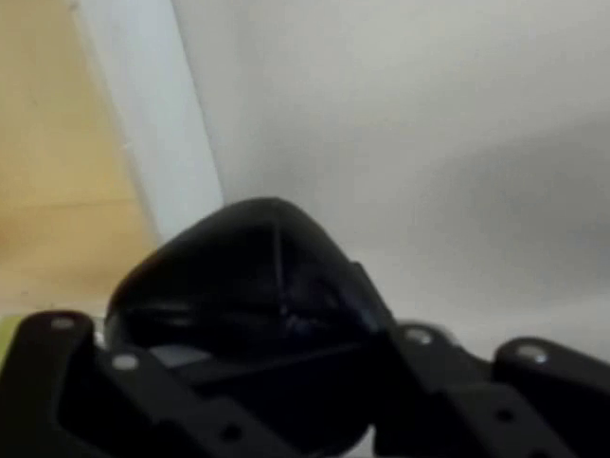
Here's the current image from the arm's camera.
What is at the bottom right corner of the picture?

part of a black gripper

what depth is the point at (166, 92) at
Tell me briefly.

The camera is 21.2 cm from the point at (166, 92).

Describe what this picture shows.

A close-up view shows black gripper parts with a smooth, dark rounded shape between them, in front of a plain light grey surface with a white strip and a yellowish tan area to the left.

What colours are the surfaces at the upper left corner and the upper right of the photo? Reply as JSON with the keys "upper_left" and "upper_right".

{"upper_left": "yellowish tan", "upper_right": "light grey"}

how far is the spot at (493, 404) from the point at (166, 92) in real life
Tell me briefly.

14.4 cm

